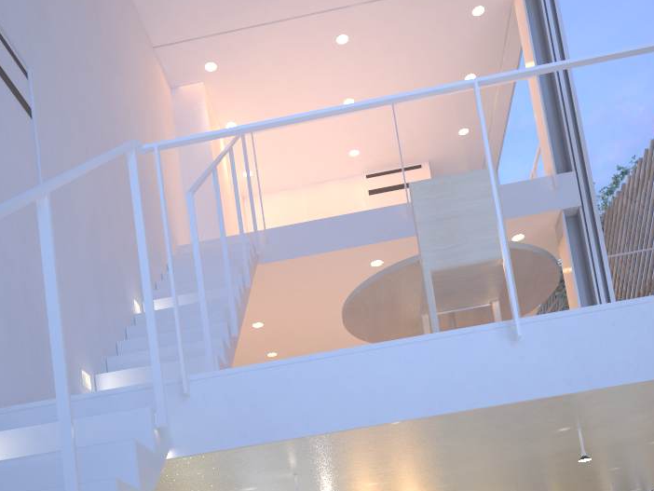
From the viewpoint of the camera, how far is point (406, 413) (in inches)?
58.9

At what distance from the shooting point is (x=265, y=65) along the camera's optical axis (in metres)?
4.54

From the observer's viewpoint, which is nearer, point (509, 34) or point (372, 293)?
point (372, 293)

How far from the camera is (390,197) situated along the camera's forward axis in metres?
5.38

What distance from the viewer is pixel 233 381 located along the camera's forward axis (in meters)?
1.56

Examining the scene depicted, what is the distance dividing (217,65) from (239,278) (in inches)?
67.1

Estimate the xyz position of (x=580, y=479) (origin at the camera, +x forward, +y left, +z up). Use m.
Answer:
(2.44, -0.84, -0.72)

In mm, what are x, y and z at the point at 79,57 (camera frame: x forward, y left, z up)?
(2952, 816, 571)

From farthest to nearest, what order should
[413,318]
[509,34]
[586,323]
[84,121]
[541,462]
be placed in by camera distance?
[509,34] → [84,121] → [413,318] → [541,462] → [586,323]

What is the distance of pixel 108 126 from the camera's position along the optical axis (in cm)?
311

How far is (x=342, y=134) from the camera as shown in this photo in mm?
5110

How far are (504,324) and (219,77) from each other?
10.7 ft

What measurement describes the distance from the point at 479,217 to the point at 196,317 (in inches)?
46.1

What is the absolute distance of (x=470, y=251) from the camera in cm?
180

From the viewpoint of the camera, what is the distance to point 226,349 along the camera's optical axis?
2411 mm

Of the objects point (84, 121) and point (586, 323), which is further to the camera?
point (84, 121)

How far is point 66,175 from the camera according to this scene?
4.05ft

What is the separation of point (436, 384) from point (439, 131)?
384 centimetres

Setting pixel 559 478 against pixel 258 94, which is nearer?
pixel 559 478

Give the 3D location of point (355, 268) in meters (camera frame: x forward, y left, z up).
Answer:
(3.93, -0.14, -0.11)

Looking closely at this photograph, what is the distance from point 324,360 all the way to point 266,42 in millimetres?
3072

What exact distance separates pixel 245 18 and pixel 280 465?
2.96 metres

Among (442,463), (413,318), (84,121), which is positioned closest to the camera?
(442,463)
